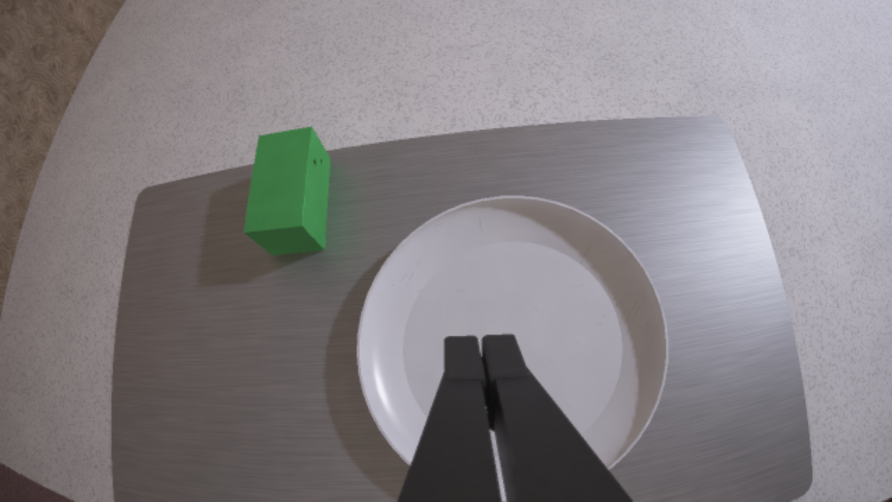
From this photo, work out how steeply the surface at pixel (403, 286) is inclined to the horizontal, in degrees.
25
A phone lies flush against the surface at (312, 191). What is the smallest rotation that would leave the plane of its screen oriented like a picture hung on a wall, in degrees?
1
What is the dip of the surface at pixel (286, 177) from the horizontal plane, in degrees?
0
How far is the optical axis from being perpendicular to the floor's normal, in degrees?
69
